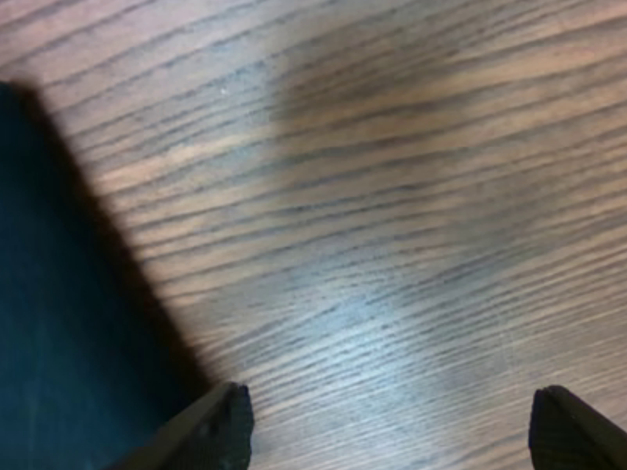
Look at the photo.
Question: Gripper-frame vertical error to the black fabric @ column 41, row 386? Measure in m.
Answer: Down: 0.041 m.

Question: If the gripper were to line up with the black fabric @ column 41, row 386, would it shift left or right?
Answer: Left.

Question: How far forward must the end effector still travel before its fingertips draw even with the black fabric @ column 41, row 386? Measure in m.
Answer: 0.051 m.

